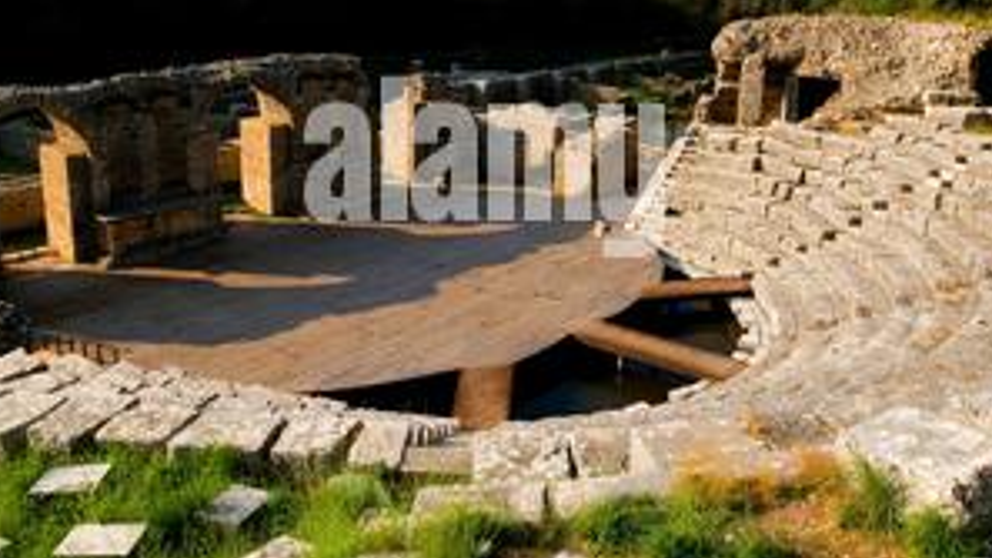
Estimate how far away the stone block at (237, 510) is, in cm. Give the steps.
Endpoints: (212, 524), (259, 487)
True size ≈ 31.1 cm
Apparent size = √((259 - 212)² + (524 - 487)²) = 60 px
Focal length ≈ 990 px
Depth = focal length × true size / apparent size = 990 × 31.1 / 60 = 513.1 cm
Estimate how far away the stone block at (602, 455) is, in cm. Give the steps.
Endpoints: (570, 448), (628, 448)
True size ≈ 33.2 cm
Apparent size = 628 - 570 = 58 px
Depth = focal length × true size / apparent size = 990 × 33.2 / 58 = 566.7 cm
